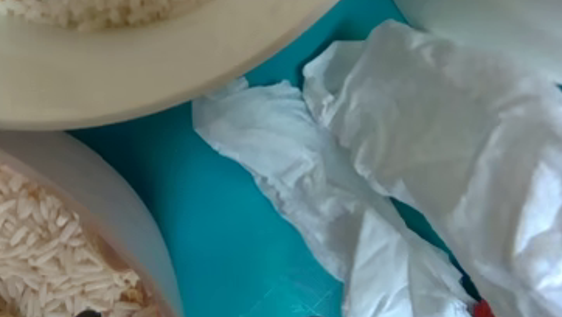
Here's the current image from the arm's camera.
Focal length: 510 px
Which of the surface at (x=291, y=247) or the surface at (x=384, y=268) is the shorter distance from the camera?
the surface at (x=384, y=268)
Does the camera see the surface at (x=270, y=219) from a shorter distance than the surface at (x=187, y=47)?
no
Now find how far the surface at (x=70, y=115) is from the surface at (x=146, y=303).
approx. 6.6cm
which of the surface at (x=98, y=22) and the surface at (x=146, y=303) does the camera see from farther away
the surface at (x=146, y=303)
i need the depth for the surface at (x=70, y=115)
approx. 6.8cm
